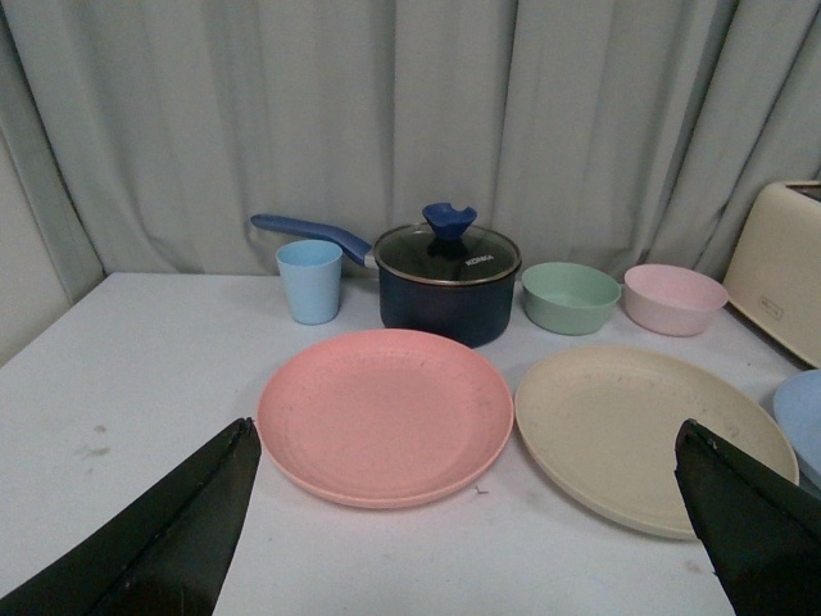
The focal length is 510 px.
As pictured, is the pink plate near (380, 417) to the left or the right of the gripper fingers?
1) left
2) right
1) left
Going by the image alone, is the beige plate near (603, 411) on the right or the left of the pink plate near (380, 417)?
1) right
2) left
1) right
